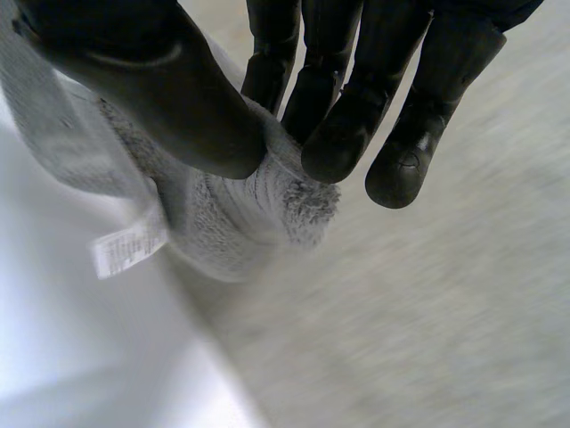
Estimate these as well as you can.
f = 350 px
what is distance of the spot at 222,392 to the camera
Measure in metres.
0.537 m
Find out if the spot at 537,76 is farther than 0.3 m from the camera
Yes
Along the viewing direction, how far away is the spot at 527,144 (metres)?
0.518 m
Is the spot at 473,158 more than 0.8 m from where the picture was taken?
No
